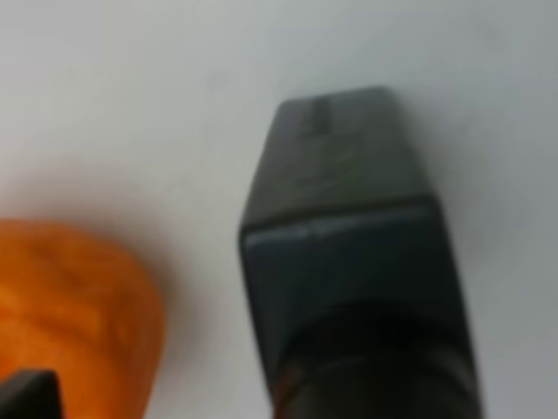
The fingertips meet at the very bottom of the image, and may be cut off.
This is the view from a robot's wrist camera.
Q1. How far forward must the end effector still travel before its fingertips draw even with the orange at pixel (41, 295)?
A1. 2.4 in

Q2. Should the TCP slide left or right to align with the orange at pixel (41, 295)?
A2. left

